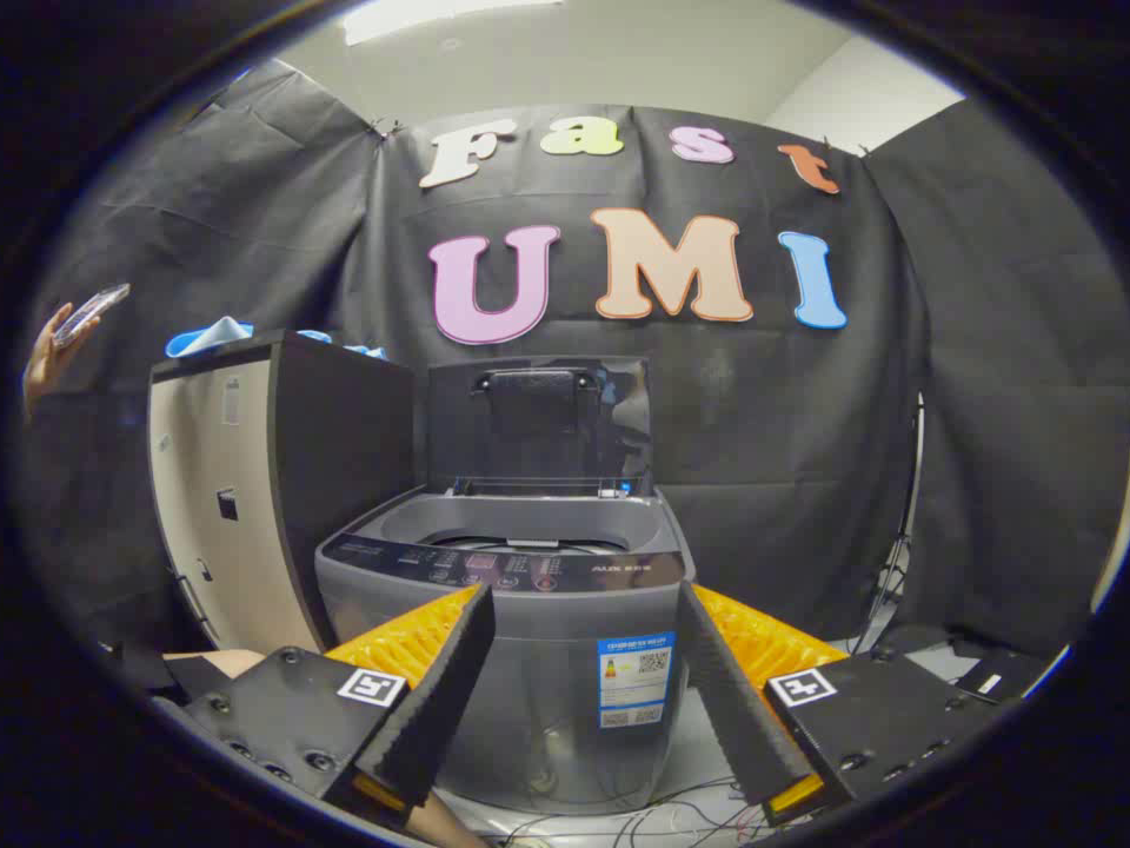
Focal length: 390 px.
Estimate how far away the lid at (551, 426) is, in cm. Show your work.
True size ≈ 34.3 cm
Edges: (427, 426), (649, 426)
Size in the image = 649 - 427 = 222 px
Depth = focal length × true size / size in the image = 390 × 34.3 / 222 = 60.3 cm
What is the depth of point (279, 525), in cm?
26.0
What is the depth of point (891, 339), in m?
0.737
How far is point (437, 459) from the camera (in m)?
0.569
